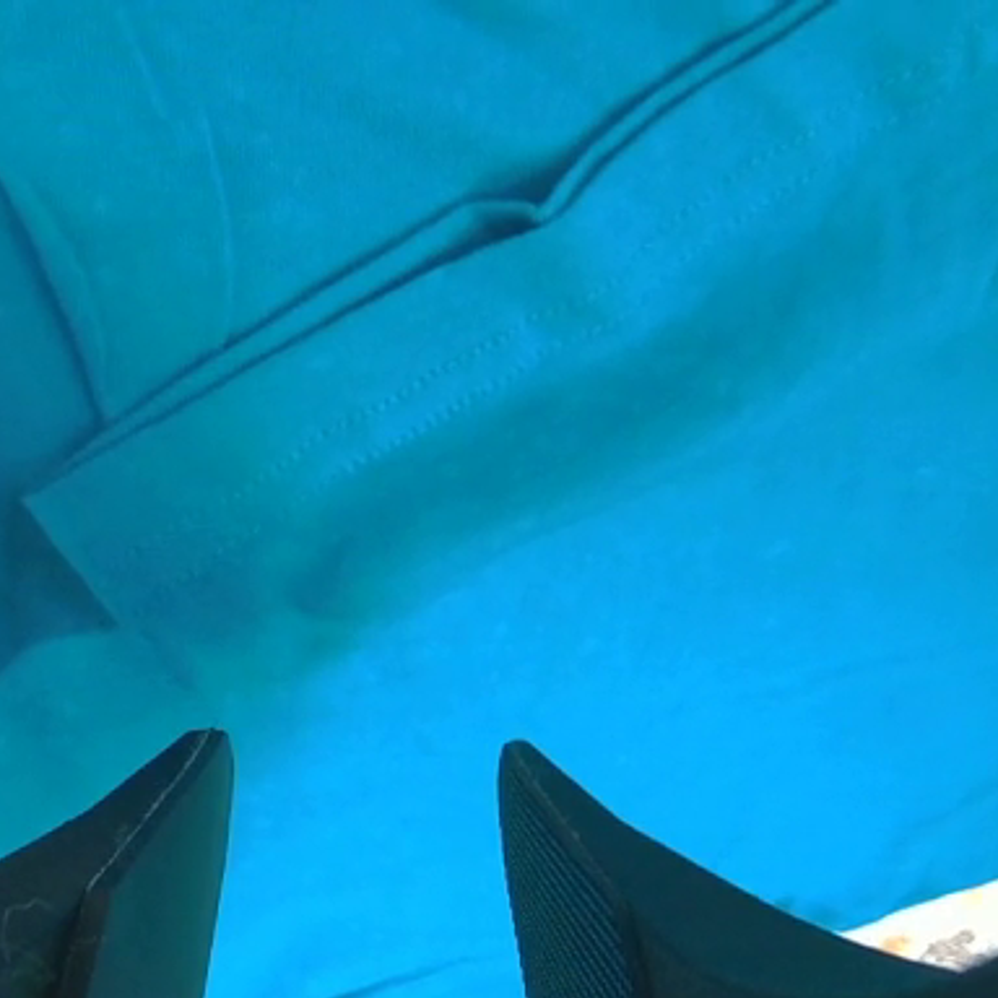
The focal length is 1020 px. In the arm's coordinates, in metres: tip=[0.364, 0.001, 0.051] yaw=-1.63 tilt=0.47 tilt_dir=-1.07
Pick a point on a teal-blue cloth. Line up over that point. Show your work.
Teal-blue cloth: pixel (380, 391)
Where the gripper would land: (283, 635)
Gap right in the image ≈ 0.017 m
Gap up in the image ≈ 0.042 m
Image right, in the arm's axes = (cos(yaw), sin(yaw)) = (cos(-1.63), sin(-1.63)) = (-0.059, -0.998)
Image up, in the arm's axes = (-sin(yaw), cos(yaw)) = (0.998, -0.059)
Move = gap right × image right + gap up × image up = 0.017 × (-0.059, -0.998) + 0.042 × (0.998, -0.059) = (0.041, -0.019) m
Target = tip + move = (0.364, 0.001) + (0.041, -0.019) = (0.405, -0.018) m
Distance to move = √(0.041² + (-0.019)²) = 0.045 m
Lined up already (within 0.02 m)? 0.045 ≥ 0.02, so no
